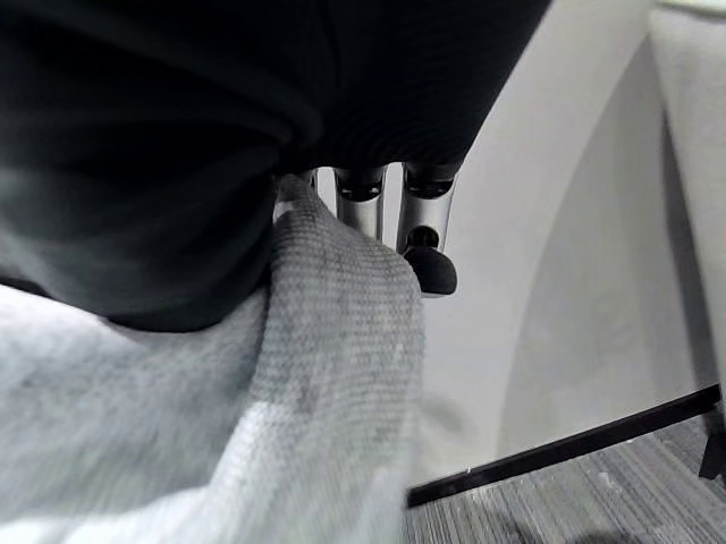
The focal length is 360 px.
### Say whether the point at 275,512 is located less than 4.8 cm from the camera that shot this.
no

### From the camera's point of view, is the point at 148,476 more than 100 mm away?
no

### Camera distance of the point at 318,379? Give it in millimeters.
roughly 73 mm

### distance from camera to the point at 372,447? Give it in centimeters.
roughly 8.1 cm

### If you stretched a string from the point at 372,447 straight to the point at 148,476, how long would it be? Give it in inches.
roughly 1.8 in

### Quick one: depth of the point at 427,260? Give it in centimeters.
roughly 11.9 cm

